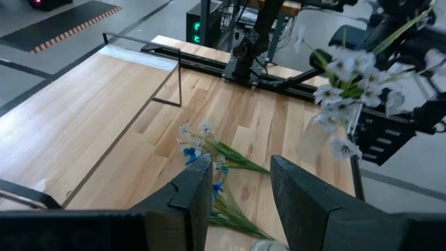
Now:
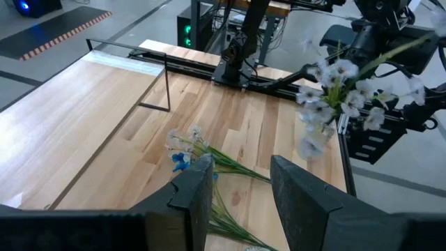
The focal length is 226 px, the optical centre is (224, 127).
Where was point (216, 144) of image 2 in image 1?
[226, 140]
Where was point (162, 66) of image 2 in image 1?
[176, 62]
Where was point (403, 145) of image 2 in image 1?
[411, 148]
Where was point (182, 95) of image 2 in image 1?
[193, 90]
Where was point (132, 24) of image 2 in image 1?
[140, 20]
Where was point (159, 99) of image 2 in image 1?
[170, 94]
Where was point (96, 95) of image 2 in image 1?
[113, 88]
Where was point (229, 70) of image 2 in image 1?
[240, 67]
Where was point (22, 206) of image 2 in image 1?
[47, 191]
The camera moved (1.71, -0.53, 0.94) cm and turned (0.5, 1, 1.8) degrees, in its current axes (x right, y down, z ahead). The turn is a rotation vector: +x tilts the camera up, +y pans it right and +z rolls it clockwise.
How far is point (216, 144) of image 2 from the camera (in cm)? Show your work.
Same point in image 1: (226, 140)
Lens distortion: small
With the camera's turn undone = (226, 140) rotated by (-0.5, -1, -1.8) degrees = (222, 142)
Disparity in x = 222 - 216 = 6 px, too small to triangulate
Estimated depth ≈ 58.5 cm
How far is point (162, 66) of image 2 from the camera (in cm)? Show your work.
Same point in image 1: (176, 62)
Lens distortion: small
With the camera's turn undone = (176, 62) rotated by (-0.5, -1, -1.8) degrees = (170, 65)
Disparity in x = 170 - 162 = 8 px, too small to triangulate
Estimated depth ≈ 55.0 cm
